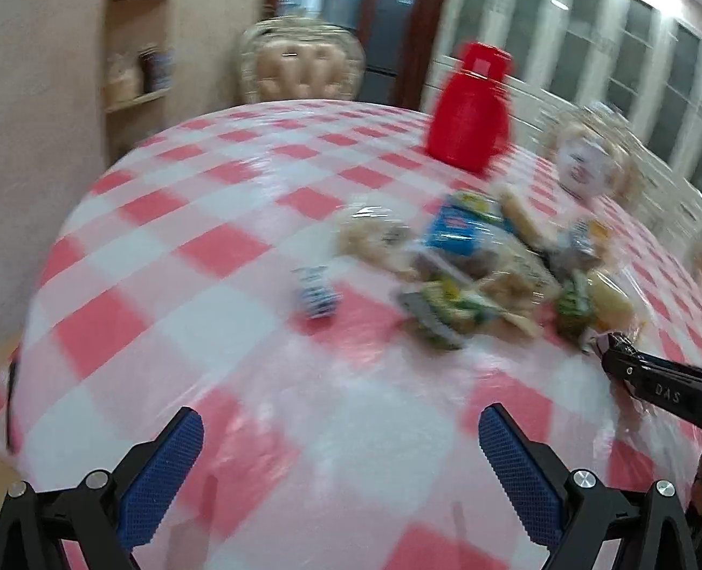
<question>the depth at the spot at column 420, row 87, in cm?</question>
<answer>Relative to the camera, the spot at column 420, row 87 sits at a depth of 220 centimetres.</answer>
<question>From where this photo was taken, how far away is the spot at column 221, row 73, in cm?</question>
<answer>The spot at column 221, row 73 sits 103 centimetres from the camera.</answer>
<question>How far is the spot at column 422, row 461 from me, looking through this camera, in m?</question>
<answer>The spot at column 422, row 461 has a depth from the camera of 0.14 metres.</answer>
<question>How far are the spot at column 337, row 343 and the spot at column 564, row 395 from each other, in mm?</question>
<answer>The distance of the spot at column 337, row 343 from the spot at column 564, row 395 is about 159 millimetres.</answer>
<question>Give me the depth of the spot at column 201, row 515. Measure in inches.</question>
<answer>Looking through the camera, the spot at column 201, row 515 is about 4 inches away.</answer>
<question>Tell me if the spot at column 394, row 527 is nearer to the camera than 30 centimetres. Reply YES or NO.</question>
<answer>YES</answer>
